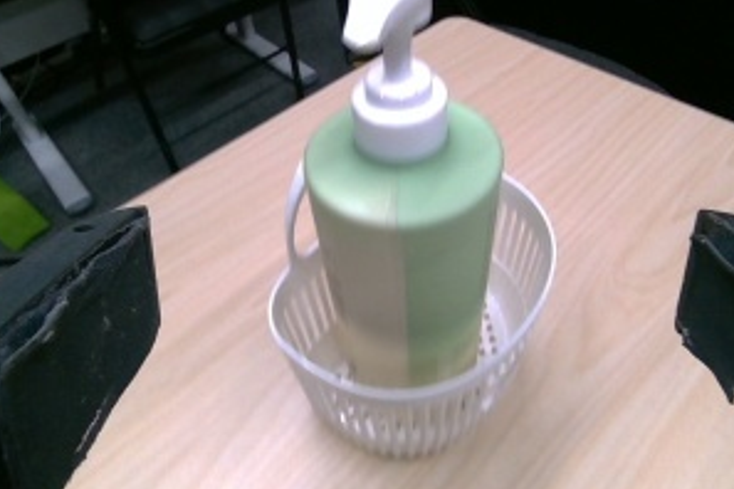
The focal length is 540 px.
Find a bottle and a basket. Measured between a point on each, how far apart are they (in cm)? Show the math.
Bottle: at (399, 176), depth ≈ 21.1 cm
Basket: at (401, 423), depth ≈ 26.5 cm
Offset across the image ≈ 12.0 cm
Depth offset = 26.5 - 21.1 = 5.4 cm
Straight-line distance = √(offset across the image² + depth offset²) = √(12.0² + 5.4²) = 13.2 cm
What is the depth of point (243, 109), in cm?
161.1
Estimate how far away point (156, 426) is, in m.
0.335
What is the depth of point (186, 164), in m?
1.467
